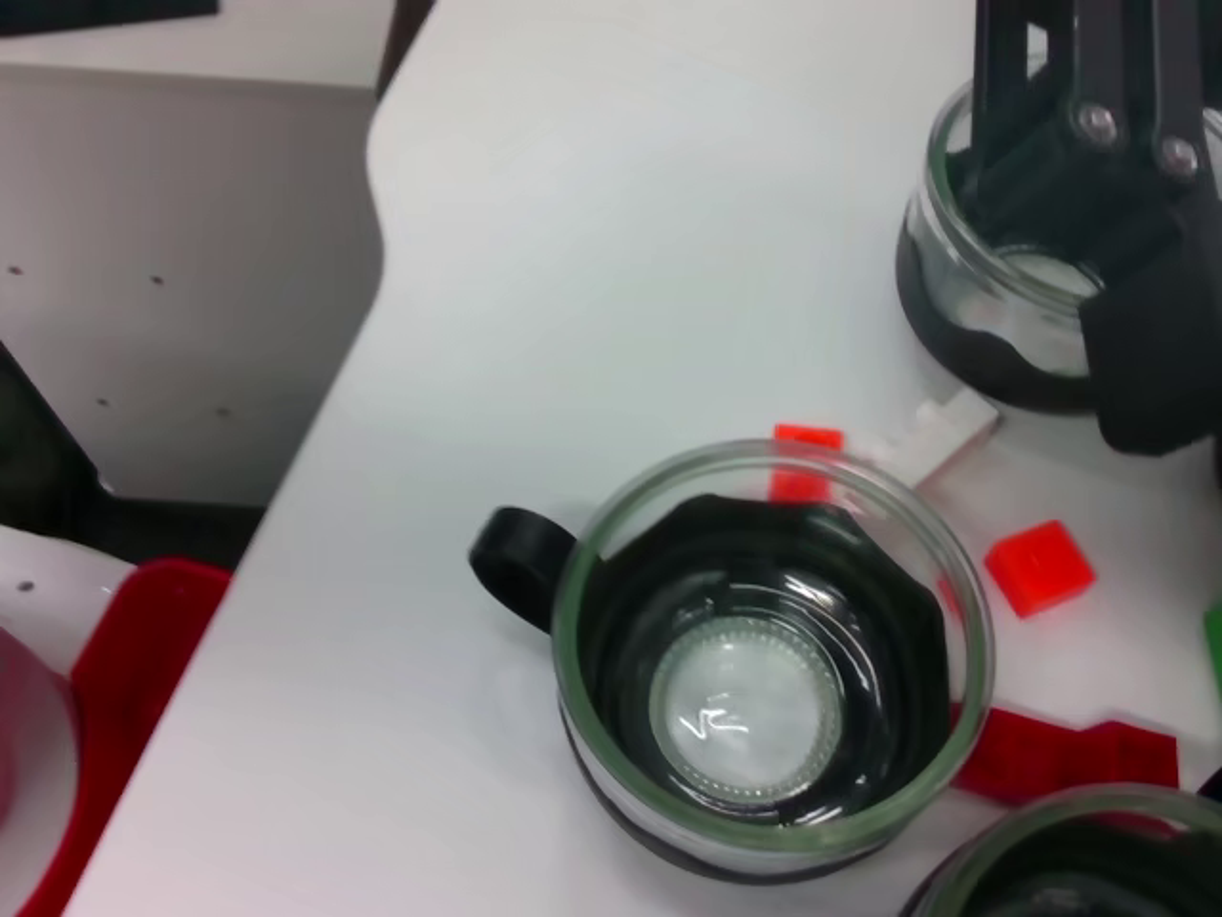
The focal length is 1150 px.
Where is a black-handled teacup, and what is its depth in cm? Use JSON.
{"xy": [768, 658], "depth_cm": 23.8}
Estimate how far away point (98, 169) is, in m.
0.665
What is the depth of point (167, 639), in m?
0.744
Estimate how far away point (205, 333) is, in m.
0.798
